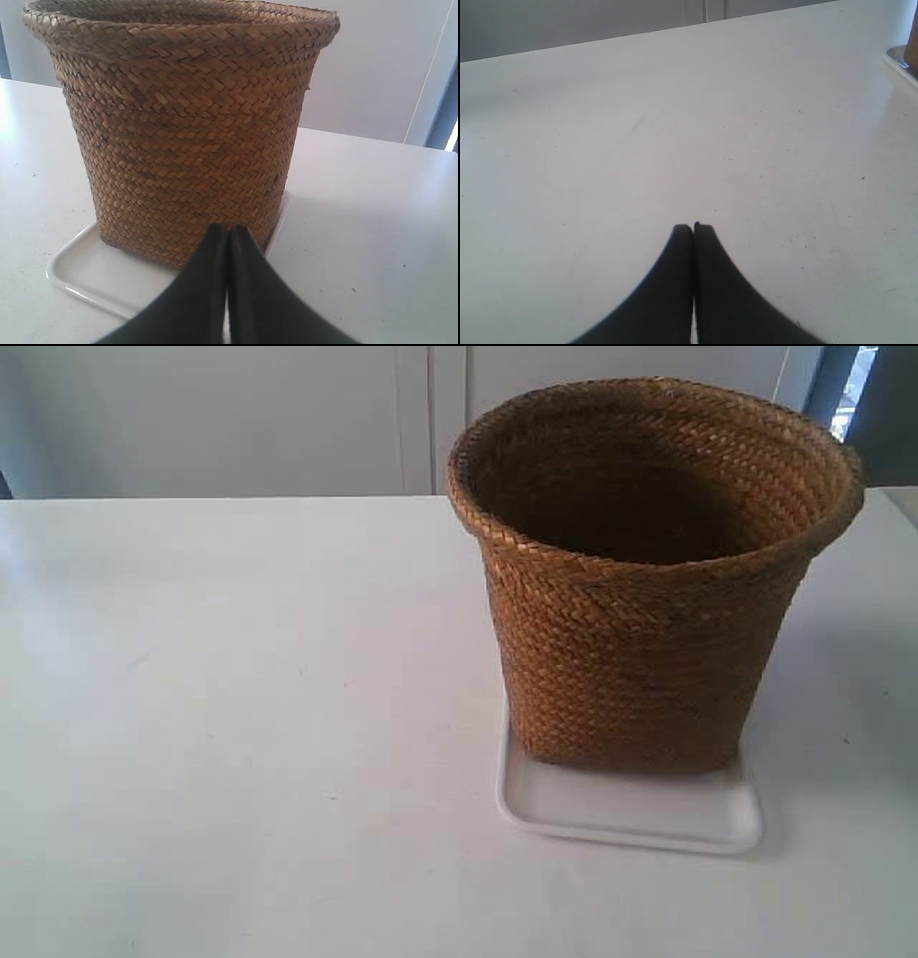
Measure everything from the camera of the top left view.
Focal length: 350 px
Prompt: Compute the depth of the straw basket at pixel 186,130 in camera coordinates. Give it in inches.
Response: 10.1 inches

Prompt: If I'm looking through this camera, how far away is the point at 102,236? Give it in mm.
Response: 382 millimeters

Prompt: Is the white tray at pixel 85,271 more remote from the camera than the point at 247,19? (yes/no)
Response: No

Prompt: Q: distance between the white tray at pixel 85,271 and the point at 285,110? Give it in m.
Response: 0.249 meters

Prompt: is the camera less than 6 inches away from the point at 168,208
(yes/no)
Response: No

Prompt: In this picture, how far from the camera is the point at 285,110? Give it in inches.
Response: 11.1 inches

